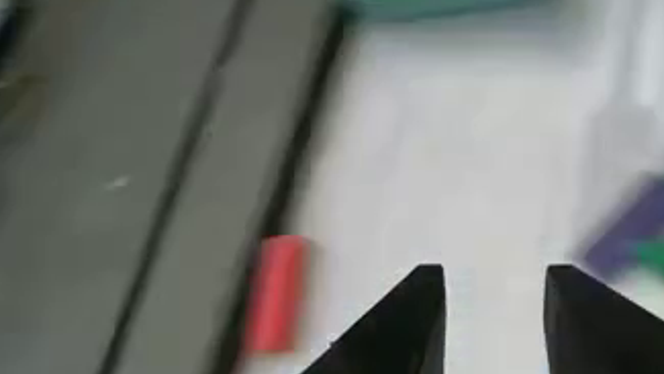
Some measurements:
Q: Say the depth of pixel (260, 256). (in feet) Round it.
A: It's about 2 ft away.
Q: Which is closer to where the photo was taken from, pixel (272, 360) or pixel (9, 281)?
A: Pixel (272, 360) is closer.
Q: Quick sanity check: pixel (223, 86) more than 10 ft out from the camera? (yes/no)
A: no
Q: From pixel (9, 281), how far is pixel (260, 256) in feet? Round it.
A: Best guess: 7 ft.
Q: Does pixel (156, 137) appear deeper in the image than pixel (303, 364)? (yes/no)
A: yes
